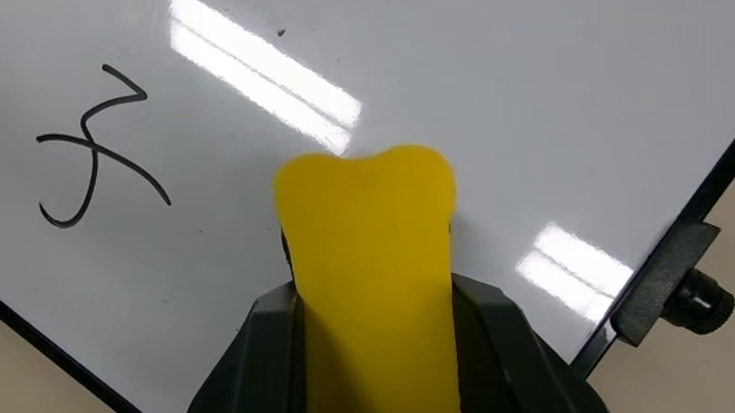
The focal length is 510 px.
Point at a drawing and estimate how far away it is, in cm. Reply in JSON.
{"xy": [97, 161], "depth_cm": 14.8}
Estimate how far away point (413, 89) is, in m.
0.137
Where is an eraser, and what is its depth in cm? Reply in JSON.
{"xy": [368, 266], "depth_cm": 9.2}
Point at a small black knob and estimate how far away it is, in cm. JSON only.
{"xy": [698, 294], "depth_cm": 12.6}
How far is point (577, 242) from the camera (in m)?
0.127
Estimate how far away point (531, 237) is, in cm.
12.9
